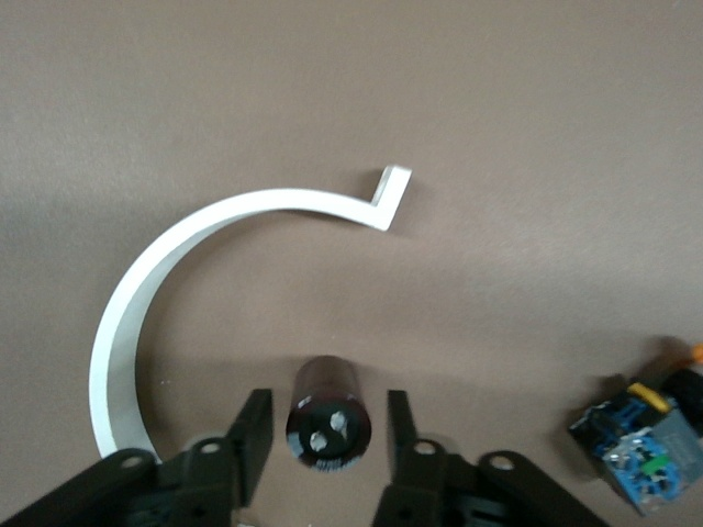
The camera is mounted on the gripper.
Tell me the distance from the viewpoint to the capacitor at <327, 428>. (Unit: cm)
Around 14.2 cm

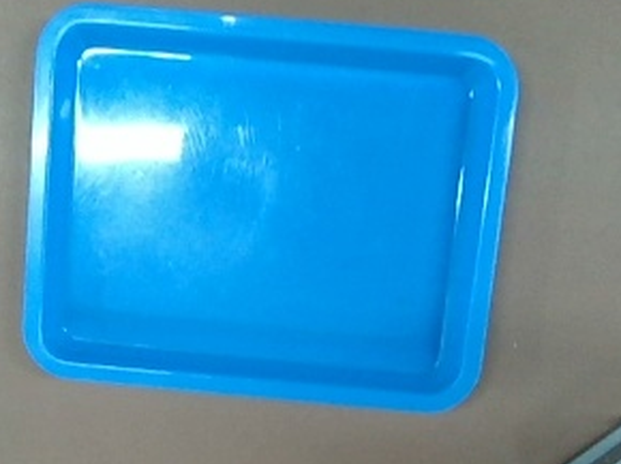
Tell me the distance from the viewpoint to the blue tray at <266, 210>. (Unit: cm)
Around 61.5 cm

